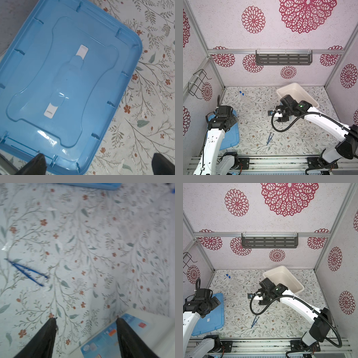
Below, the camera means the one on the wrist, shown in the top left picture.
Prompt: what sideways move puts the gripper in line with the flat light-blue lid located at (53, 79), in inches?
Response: Just about 3.9 inches to the left.

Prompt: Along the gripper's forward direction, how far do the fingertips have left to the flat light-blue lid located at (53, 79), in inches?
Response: Still 6.8 inches.

